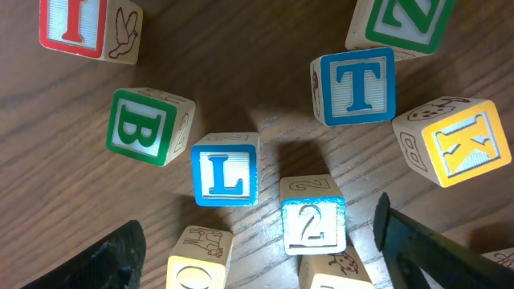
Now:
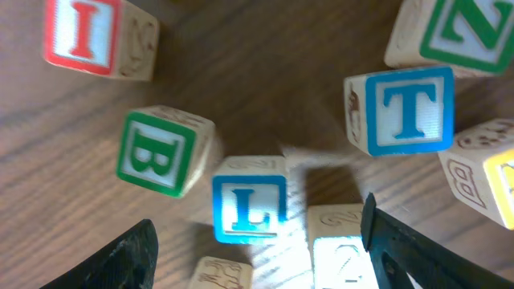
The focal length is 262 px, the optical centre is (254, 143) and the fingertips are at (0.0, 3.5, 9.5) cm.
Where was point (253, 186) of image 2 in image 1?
[227, 154]
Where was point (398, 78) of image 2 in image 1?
[348, 57]
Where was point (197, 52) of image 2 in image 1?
[179, 38]
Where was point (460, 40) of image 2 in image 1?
[399, 25]
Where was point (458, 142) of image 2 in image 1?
[407, 116]
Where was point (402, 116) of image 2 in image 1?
[353, 91]
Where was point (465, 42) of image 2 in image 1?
[402, 27]
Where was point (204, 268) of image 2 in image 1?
[188, 234]
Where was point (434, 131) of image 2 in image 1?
[380, 103]
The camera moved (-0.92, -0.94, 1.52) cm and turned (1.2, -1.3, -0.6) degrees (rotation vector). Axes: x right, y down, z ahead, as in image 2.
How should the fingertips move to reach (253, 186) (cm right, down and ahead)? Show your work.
Match in image 1: (227, 154)
Lens distortion: small
With the camera's turn undone = (227, 154) rotated by (-1.2, 1.3, 0.6) degrees = (233, 159)
Shift in y = 159 - 186 = -27 px
Pixels from centre = 159 - 143 = 16 px
Depth = (focal length * move down - pixels from centre * move ahead) / shift = (262 * (-0.94) - 16 * 1.52) / (-27) = (-246.28 - 24.32) / (-27) = -270.6 / (-27) = 10.0 cm
Right of the camera = (x - centre x) * depth / focal length = (253 - 254) * 10.0 / 262 = 0.0 cm
Down from the camera = (y - centre y) * depth / focal length = (186 - 143) * 10.0 / 262 = 1.6 cm
From the fingertips = (right, down, depth) - fingertips = (0.0, 1.6, 10.0) - (0.0, 3.5, 9.5) = (0.0, -1.9, 0.5) cm
If I closed now, would that point be between the fingertips? maybe
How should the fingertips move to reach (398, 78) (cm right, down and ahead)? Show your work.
Match in image 1: (348, 57)
Lens distortion: small
With the camera's turn undone = (348, 57) rotated by (-1.2, 1.3, 0.6) degrees = (355, 63)
Shift in x = 355 - 398 = -43 px
Pixels from centre = 355 - 254 = 101 px
Depth = (focal length * move right - pixels from centre * move ahead) / shift = (262 * (-0.92) - 101 * 1.52) / (-43) = (-241.04 - 153.52) / (-43) = -394.56 / (-43) = 9.2 cm
Right of the camera = (x - centre x) * depth / focal length = (398 - 254) * 9.2 / 262 = 5.1 cm
Down from the camera = (y - centre y) * depth / focal length = (78 - 143) * 9.2 / 262 = -2.3 cm
From the fingertips = (right, down, depth) - fingertips = (5.1, -2.3, 9.2) - (0.0, 3.5, 9.5) = (5.1, -5.8, -0.3) cm
If I closed now, would that point be between the fingertips? no
